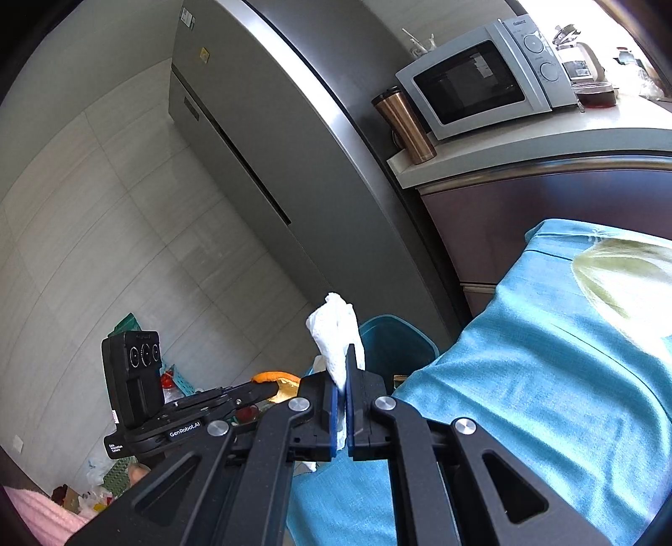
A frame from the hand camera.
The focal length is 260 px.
Need to know the nearer one: the spot at <198, 186> or the spot at <475, 197>.
That's the spot at <475, 197>.
Find the difference in distance from the camera, the spot at <395, 284> versus the crumpled white tissue at <336, 332>. Report lengths in centimetres.
Approximately 69.0 cm.
Estimate the distance between the camera and the spot at <519, 407>. Report lengths in centimetres.
It's 14.4 cm away.
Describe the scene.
A gripper holds a crumpled white tissue above an open blue-green bin in a kitchen. A tall grey fridge stands behind it, next to a counter with a microwave and a copper-coloured tumbler. A bright blue cloth covers a surface on the right.
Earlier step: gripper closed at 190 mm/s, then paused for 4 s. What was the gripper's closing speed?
190 mm/s
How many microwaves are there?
There is one microwave.
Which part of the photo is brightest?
The top right corner is brightest, and it looks washed out.
How far away does the spot at <265, 242> sit from the point where this was shot (centimetres)?
I'd say 132.9 cm.
